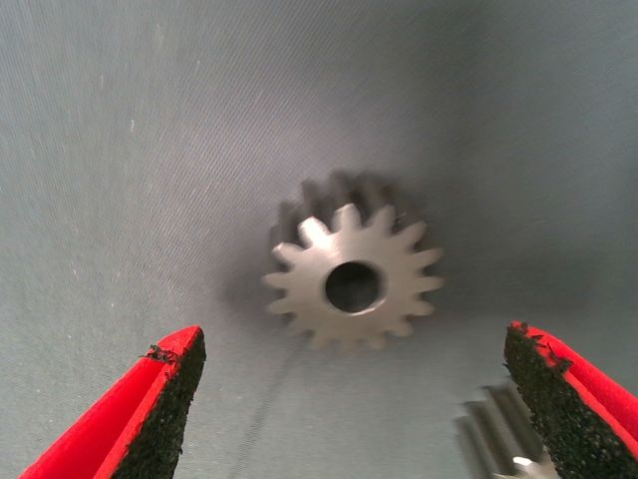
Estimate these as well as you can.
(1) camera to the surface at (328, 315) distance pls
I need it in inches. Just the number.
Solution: 3.6
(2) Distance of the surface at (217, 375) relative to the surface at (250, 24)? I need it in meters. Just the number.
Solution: 0.110
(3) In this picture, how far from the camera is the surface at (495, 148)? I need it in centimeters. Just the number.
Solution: 10.0
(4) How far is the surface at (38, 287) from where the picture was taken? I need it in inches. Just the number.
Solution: 4.5
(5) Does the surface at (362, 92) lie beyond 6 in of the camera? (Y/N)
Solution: N.
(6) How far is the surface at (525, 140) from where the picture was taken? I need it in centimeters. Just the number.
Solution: 10.0
